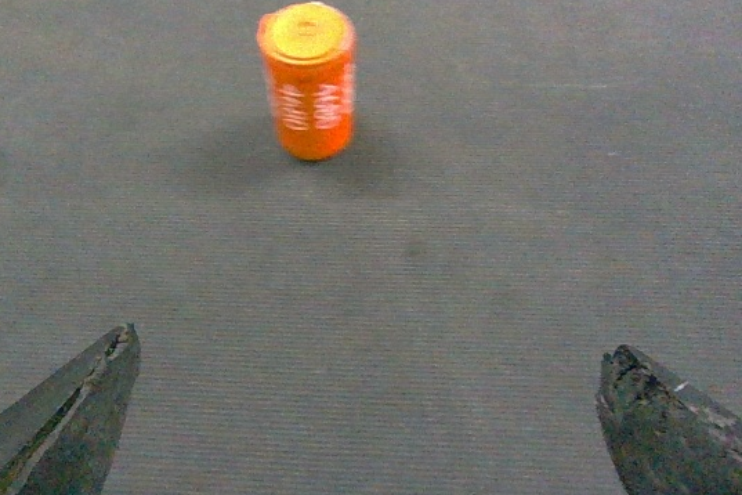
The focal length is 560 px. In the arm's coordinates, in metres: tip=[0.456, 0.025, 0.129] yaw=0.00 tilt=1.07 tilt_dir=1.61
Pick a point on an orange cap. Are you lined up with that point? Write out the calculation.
Orange cap: at (307, 80)
Spot straight below the gripper: (362, 452)
Gap right in the image ≈ -0.020 m
Gap up in the image ≈ 0.148 m
Image right, in the arm's axes = (cos(yaw), sin(yaw)) = (cos(0.00), sin(0.00)) = (1.000, 0.000)
Image up, in the arm's axes = (-sin(yaw), cos(yaw)) = (0.000, 1.000)
Move = gap right × image right + gap up × image up = -0.020 × (1.000, 0.000) + 0.148 × (0.000, 1.000) = (-0.020, 0.148) m
Goal = tip + move = (0.456, 0.025) + (-0.020, 0.148) = (0.436, 0.173) m
Distance to move = √((-0.020)² + 0.148²) = 0.149 m
Lined up (within 0.02 m)? 0.149 ≥ 0.02, so no
